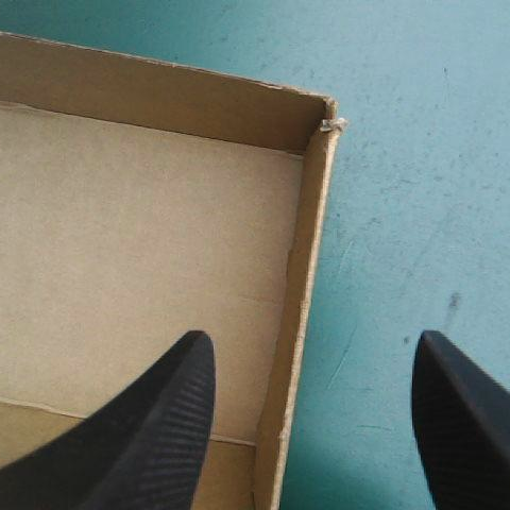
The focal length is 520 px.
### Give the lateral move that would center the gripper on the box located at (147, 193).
Left 9.7 centimetres.

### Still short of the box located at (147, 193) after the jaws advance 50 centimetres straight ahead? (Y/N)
N.

